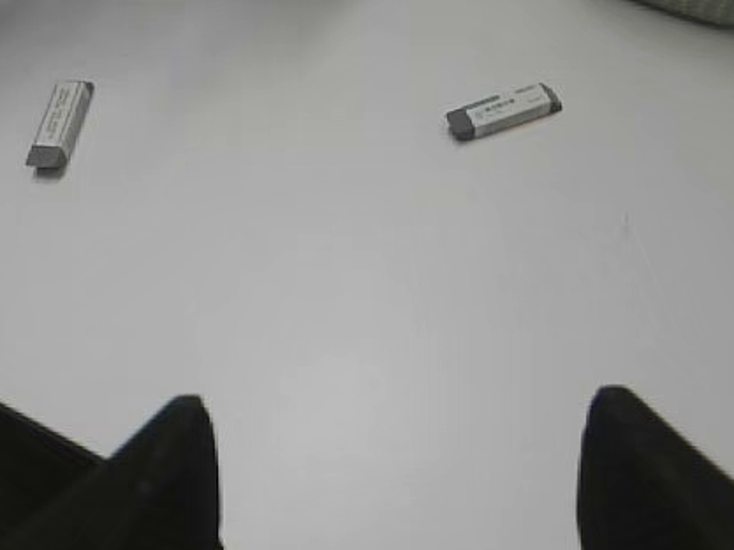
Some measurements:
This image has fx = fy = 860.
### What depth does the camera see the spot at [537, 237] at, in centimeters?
around 41.1cm

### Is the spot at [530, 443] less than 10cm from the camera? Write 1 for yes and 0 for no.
0

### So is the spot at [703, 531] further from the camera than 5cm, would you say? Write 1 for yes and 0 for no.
1

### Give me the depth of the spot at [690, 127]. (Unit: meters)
around 0.445m

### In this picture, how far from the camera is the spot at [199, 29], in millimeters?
around 500mm

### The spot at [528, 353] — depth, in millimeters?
around 377mm

